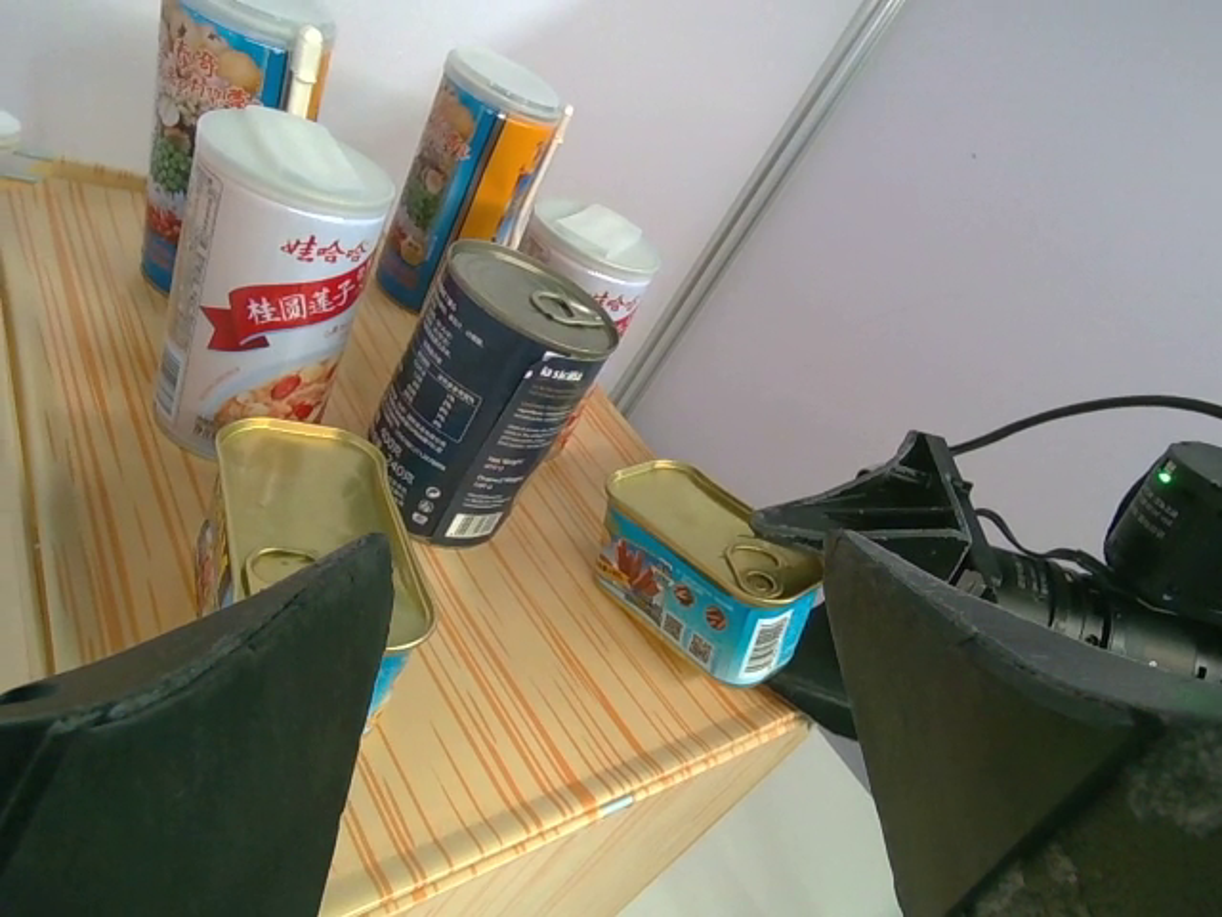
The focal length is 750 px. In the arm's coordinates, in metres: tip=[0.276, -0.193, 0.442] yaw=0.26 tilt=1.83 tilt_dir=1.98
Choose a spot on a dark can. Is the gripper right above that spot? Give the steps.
Dark can: at (510, 344)
Where the gripper would land: (399, 844)
Gap right in the picture: about -0.024 m (measured in the arm's xy plane; from this camera angle, the point appears right of the landing spot)
Gap up in the picture: about 0.132 m
Picture right, in the arm's axes = (cos(yaw), sin(yaw)) = (cos(0.26), sin(0.26)) = (0.966, 0.257)
Picture up, in the arm's axes = (-sin(yaw), cos(yaw)) = (-0.257, 0.966)
Move = gap right * picture right + gap up * picture up = -0.024 * (0.966, 0.257) + 0.132 * (-0.257, 0.966) = (-0.057, 0.121) m
Target = tip + move = (0.276, -0.193) + (-0.057, 0.121) = (0.219, -0.072) m
Distance to move = sqrt((-0.057)^2 + 0.121^2) = 0.134 m
Lined up (within 0.02 m)? 0.134 >= 0.02, so no
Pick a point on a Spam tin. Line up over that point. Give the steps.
Spam tin: at (728, 597)
Where the gripper would land: (399, 844)
Gap right in the picture: about 0.088 m
Gap up in the picture: about 0.093 m
Picture right, in the arm's axes = (cos(yaw), sin(yaw)) = (cos(0.26), sin(0.26)) = (0.966, 0.257)
Picture up, in the arm's axes = (-sin(yaw), cos(yaw)) = (-0.257, 0.966)
Move = gap right * picture right + gap up * picture up = 0.088 * (0.966, 0.257) + 0.093 * (-0.257, 0.966) = (0.061, 0.112) m
Target = tip + move = (0.276, -0.193) + (0.061, 0.112) = (0.337, -0.081) m
Distance to move = sqrt(0.061^2 + 0.112^2) = 0.128 m
Already lined up (within 0.02 m)? 0.128 >= 0.02, so no
